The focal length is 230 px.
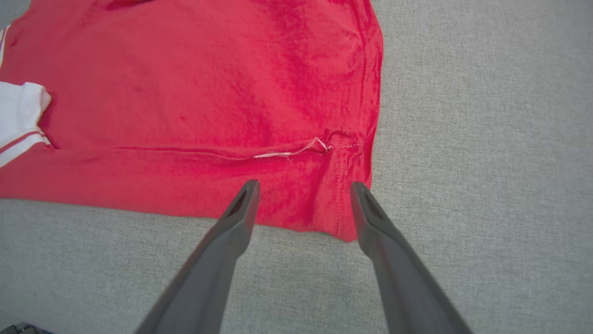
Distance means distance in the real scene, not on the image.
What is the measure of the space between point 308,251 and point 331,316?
4.7 centimetres

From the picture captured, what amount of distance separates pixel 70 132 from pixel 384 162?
0.936 ft

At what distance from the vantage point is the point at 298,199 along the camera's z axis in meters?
0.172

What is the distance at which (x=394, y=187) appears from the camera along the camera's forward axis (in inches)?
6.95

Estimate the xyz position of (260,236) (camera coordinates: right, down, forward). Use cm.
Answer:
(-2.7, 5.5, 17.6)

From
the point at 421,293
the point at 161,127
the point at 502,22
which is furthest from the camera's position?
the point at 502,22

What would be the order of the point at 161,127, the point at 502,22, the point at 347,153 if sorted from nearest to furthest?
the point at 347,153 < the point at 161,127 < the point at 502,22

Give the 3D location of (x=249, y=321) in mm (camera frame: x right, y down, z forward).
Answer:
(-33, 114, 164)

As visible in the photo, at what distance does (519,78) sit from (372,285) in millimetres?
231

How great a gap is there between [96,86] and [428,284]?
0.990ft

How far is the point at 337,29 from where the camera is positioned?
8.06 inches

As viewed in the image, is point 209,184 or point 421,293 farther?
point 209,184

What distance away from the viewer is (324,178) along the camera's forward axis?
0.165m

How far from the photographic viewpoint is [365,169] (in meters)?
0.175

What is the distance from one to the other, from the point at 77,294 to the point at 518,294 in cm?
34.2

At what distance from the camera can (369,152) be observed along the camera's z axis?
17.7cm

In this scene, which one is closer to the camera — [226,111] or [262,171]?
[262,171]

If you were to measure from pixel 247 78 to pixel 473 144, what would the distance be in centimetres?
19.9

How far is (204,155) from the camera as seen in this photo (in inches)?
7.33

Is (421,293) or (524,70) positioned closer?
(421,293)

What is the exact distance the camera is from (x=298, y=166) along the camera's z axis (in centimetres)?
17.7

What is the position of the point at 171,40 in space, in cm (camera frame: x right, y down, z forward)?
(-12.6, -12.7, 22.8)

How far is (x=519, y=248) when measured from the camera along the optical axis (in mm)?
160
